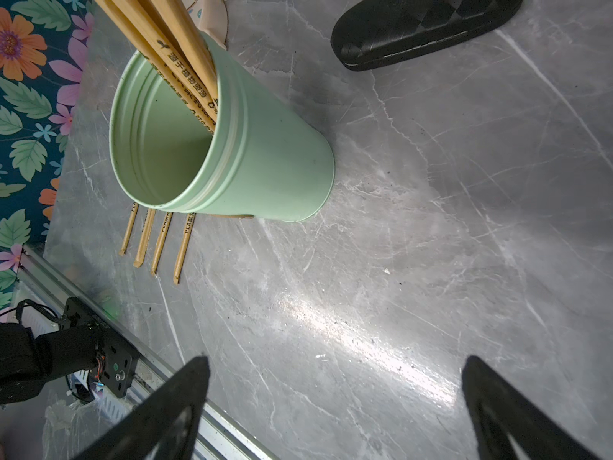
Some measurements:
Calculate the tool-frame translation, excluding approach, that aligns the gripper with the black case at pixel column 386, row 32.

Right 5.0 cm, then up 12.7 cm.

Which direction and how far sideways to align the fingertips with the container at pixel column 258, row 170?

Left 4.6 cm.

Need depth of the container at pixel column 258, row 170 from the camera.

17.0 cm.

